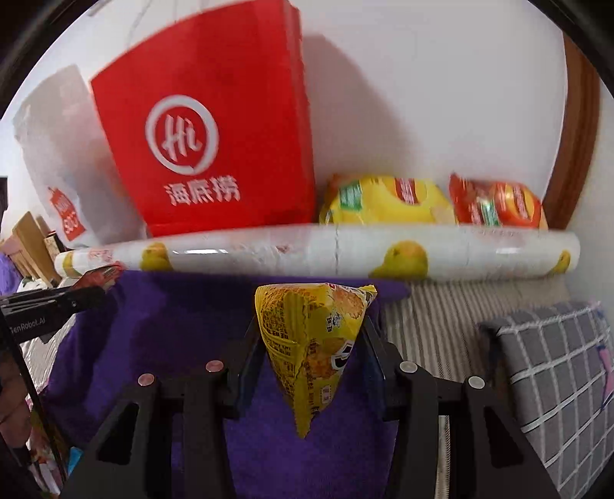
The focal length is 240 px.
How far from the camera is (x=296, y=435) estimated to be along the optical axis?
0.13m

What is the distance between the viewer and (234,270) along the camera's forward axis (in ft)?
0.67

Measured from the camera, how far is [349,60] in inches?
8.20

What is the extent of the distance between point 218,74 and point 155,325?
24.5cm

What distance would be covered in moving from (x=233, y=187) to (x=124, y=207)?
0.19 meters

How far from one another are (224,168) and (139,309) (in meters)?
0.18

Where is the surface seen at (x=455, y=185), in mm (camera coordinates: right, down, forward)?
(209, -110, 286)

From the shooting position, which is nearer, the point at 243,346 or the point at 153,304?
the point at 243,346

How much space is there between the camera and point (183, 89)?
141 millimetres

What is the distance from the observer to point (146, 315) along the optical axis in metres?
0.21

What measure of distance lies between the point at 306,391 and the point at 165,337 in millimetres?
181

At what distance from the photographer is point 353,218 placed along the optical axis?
0.811ft

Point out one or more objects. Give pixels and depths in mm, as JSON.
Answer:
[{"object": "yellow triangular snack pouch", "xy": [315, 345], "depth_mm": 87}]

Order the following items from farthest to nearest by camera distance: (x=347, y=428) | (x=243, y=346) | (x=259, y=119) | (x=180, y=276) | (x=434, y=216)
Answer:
(x=434, y=216) > (x=180, y=276) > (x=259, y=119) > (x=347, y=428) > (x=243, y=346)

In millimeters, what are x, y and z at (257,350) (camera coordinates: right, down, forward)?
(-23, 37, 91)

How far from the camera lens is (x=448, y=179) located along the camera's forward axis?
0.999ft

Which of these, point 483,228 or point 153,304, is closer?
point 483,228

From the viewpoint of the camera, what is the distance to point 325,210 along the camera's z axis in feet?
0.85
